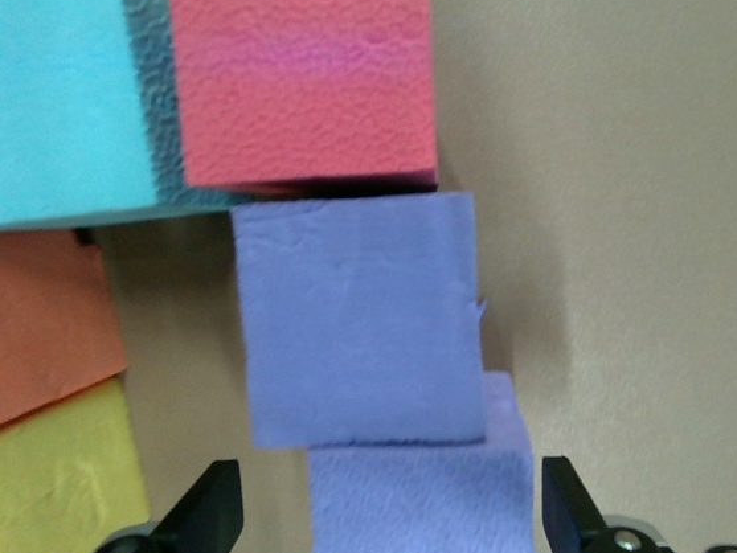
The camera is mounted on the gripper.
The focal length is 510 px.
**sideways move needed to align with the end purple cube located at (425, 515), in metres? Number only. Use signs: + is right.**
0.010

